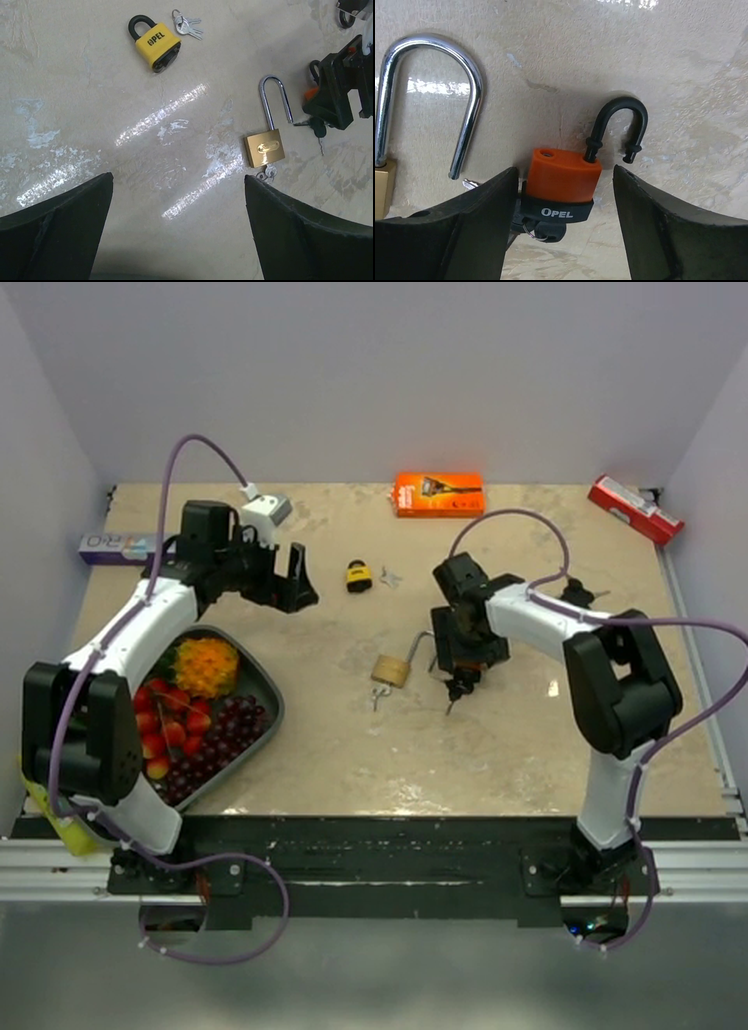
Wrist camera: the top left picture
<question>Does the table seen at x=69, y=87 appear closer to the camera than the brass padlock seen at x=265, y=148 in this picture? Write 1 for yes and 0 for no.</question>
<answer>1</answer>
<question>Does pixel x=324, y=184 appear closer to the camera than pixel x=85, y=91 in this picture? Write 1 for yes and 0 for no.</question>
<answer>0</answer>
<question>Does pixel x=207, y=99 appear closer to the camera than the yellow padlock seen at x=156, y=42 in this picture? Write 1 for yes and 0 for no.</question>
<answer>0</answer>
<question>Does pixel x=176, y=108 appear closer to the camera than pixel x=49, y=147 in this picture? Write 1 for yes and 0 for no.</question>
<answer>0</answer>
